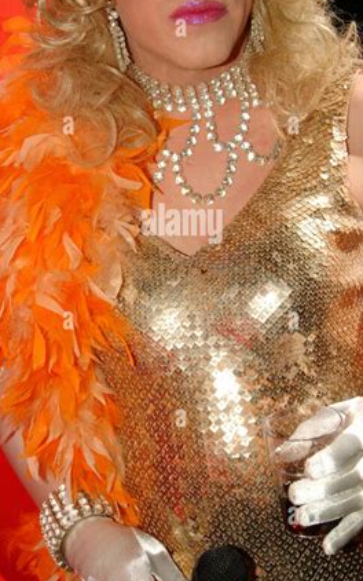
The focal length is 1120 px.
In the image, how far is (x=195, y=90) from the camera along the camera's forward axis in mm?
1555

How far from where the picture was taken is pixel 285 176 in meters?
1.47

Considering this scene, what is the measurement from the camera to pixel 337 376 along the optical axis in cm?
145

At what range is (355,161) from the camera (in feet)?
4.86

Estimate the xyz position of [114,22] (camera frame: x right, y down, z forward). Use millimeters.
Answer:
(-95, -380, 1588)

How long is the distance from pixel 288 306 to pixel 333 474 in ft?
0.79

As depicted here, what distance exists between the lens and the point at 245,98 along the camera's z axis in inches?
60.8

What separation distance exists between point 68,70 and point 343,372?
0.57 m

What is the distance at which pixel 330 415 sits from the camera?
1276 millimetres

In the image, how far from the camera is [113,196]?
153cm

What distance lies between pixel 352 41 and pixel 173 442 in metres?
0.64

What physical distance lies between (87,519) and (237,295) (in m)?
0.36

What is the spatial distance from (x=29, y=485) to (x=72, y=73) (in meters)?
0.58

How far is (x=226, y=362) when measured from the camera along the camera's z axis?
1.42 meters

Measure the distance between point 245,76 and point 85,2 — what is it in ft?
0.80

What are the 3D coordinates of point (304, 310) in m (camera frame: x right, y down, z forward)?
(0.16, 0.03, 1.42)

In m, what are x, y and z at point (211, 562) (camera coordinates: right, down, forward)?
(0.03, 0.30, 1.24)

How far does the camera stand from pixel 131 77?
1.60m
